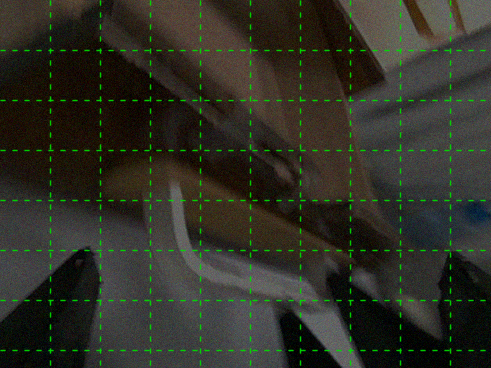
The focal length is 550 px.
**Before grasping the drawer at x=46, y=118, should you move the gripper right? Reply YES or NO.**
NO

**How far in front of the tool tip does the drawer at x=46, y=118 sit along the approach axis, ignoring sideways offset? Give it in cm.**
about 4.3 centimetres

